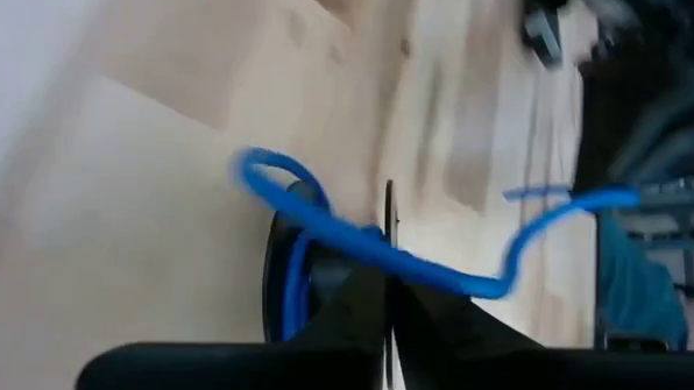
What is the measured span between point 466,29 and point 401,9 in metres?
0.065

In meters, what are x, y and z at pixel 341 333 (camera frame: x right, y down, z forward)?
(-0.001, 0.022, 0.058)

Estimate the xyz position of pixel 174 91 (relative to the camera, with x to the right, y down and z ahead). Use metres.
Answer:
(-0.064, -0.038, 0.139)

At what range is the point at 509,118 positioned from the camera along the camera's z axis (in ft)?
0.940

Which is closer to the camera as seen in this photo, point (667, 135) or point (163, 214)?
point (163, 214)

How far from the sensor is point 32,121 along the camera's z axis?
0.112 meters

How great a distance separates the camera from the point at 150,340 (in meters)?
0.126

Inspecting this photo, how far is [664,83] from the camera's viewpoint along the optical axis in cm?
17.7

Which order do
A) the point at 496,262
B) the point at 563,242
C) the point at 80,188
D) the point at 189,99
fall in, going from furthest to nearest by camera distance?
the point at 563,242, the point at 496,262, the point at 189,99, the point at 80,188

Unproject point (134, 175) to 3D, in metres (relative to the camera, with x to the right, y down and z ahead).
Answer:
(-0.072, -0.007, 0.127)

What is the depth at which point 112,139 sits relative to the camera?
12.4 cm

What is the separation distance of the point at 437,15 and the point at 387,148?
0.107 m

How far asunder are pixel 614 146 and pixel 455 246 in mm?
99

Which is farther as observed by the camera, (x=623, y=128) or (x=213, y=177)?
(x=623, y=128)

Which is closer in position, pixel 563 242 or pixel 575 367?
pixel 575 367

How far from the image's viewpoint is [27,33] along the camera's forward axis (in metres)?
0.114

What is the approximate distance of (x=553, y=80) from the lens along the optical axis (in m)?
0.345

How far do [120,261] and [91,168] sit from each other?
0.031 m

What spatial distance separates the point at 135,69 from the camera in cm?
13.2

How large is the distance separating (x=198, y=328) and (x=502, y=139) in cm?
23.8

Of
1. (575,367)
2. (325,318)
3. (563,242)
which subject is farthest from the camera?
(563,242)

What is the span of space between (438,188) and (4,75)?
7.71 inches

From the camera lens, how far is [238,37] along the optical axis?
0.515 ft
